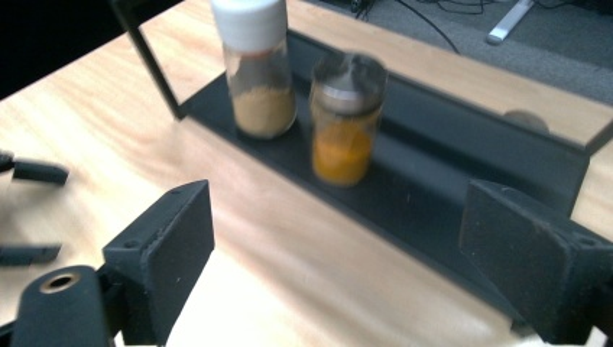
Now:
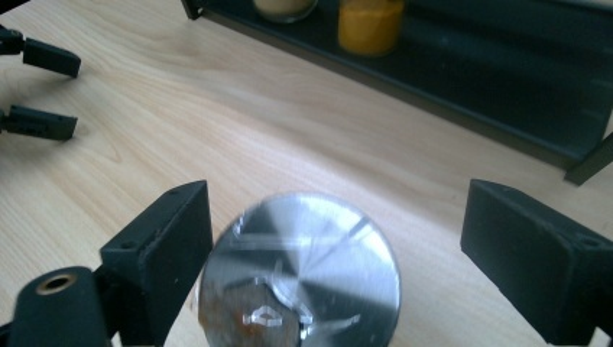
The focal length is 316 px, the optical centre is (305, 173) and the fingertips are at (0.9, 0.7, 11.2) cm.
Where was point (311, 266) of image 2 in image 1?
out of view
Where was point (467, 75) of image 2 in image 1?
[430, 209]
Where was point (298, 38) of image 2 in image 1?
[275, 157]
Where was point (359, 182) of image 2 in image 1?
[323, 326]
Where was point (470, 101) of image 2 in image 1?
[430, 240]
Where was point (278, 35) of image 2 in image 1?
[256, 152]
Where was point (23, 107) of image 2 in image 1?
[9, 247]
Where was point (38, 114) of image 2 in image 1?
[23, 251]
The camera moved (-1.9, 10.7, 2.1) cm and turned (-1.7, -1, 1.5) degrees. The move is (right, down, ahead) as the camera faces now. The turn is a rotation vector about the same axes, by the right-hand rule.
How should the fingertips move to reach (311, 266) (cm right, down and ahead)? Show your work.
Same point in image 1: out of view, so can't triangulate
Depth: about 9.6 cm
Right of the camera = (x - centre x) * depth / focal length = (311 - 305) * 9.6 / 316 = 0.2 cm
Down from the camera = (y - centre y) * depth / focal length = (266 - 173) * 9.6 / 316 = 2.8 cm
From the fingertips = (right, down, depth) - fingertips = (0.2, 2.8, 9.6) - (0.9, 0.7, 11.2) = (-0.7, 2.1, -1.6) cm
Is that point where the fingertips would close? maybe
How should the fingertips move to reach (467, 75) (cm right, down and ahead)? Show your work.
Same point in image 1: (430, 209)
Lens distortion: small
Corrected for the turn = (430, 209) rotated by (1.7, 1, -1.5) degrees = (437, 196)
Disparity in y = 196 - 75 = 121 px
Pixels from centre = 196 - 173 = 23 px
Depth = (focal length * move down - pixels from centre * move ahead) / disparity = (316 * 10.7 - 23 * 2.1) / 121 = (3381.2 - 48.3) / 121 = 3332.9 / 121 = 27.5 cm
Right of the camera = (x - centre x) * depth / focal length = (467 - 305) * 27.5 / 316 = 14.1 cm
Down from the camera = (y - centre y) * depth / focal length = (75 - 173) * 27.5 / 316 = -8.5 cm
From the fingertips = (right, down, depth) - fingertips = (14.1, -8.5, 27.5) - (0.9, 0.7, 11.2) = (13.2, -9.2, 16.3) cm
Is that point where the fingertips would close? no
